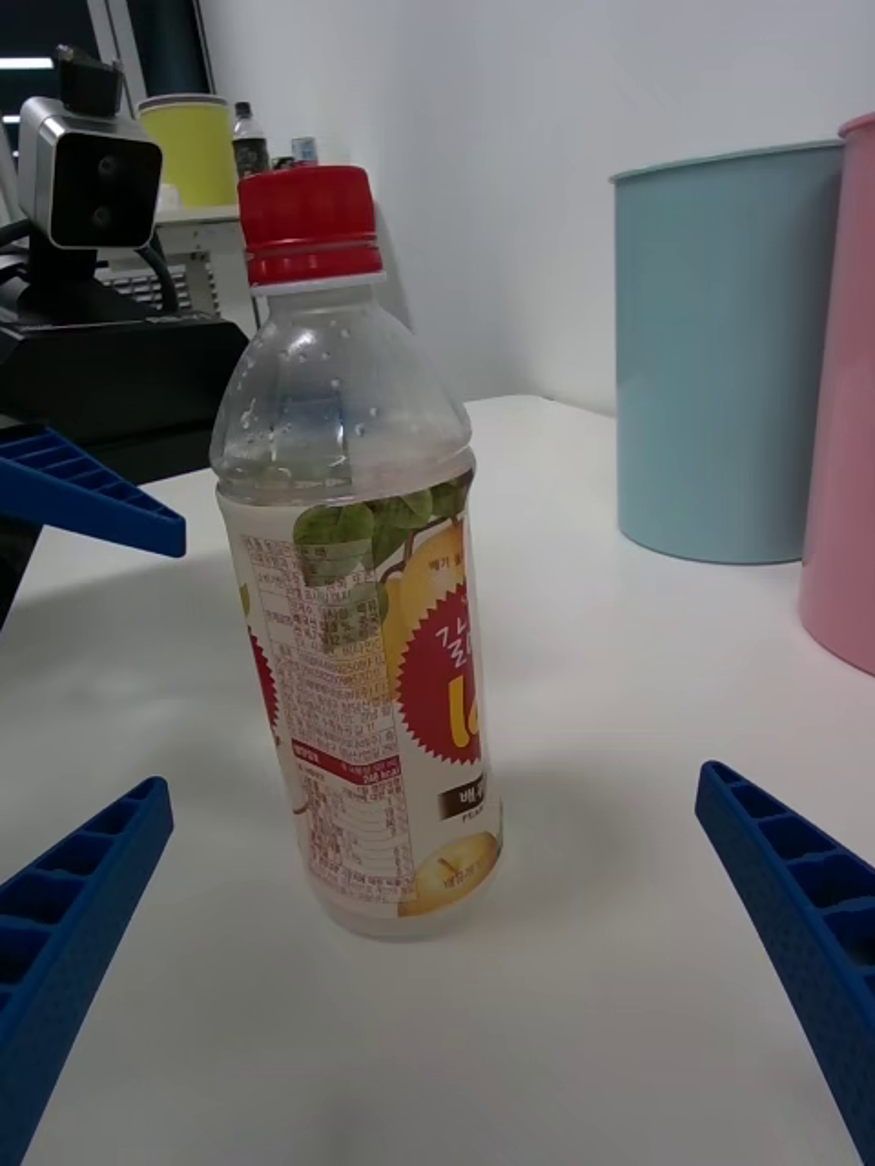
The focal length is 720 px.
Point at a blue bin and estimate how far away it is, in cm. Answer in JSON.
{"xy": [720, 297], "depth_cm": 37.3}
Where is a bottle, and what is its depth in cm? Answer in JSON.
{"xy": [345, 487], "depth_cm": 15.9}
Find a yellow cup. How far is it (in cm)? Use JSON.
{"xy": [195, 139], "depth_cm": 147.2}
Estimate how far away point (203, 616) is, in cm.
43.4
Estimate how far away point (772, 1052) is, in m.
0.18
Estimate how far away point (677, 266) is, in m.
0.38
